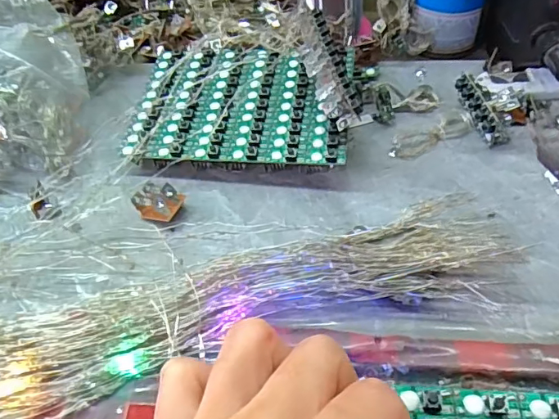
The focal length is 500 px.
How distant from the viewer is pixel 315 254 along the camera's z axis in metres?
0.23

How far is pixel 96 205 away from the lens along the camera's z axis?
282mm

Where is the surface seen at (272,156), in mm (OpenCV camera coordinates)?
(-4, -29, 274)

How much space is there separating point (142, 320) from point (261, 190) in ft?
0.32

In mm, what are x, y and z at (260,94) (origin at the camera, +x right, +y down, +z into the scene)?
(-11, -70, 301)

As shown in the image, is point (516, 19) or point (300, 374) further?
point (516, 19)

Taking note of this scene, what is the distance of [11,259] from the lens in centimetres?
26.2

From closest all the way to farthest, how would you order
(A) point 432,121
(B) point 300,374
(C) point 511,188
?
(B) point 300,374 → (C) point 511,188 → (A) point 432,121

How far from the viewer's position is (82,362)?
0.22 metres

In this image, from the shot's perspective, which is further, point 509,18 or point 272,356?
point 509,18

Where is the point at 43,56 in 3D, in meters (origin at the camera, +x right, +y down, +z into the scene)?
(-0.148, -0.097, 0.313)

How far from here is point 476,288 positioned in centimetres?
23.5

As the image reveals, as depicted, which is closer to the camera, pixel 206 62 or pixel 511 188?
pixel 511 188

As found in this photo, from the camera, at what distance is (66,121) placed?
313 millimetres

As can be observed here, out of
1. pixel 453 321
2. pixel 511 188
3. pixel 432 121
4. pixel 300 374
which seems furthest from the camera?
pixel 432 121

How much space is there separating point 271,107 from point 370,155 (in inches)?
2.55

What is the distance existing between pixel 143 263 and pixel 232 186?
0.07 m

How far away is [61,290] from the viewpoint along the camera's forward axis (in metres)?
0.25

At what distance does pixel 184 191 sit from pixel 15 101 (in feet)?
0.37

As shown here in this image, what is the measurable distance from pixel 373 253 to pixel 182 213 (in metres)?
0.11

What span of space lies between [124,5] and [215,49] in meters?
0.12

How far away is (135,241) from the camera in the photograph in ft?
0.87

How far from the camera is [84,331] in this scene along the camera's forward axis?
0.22 metres
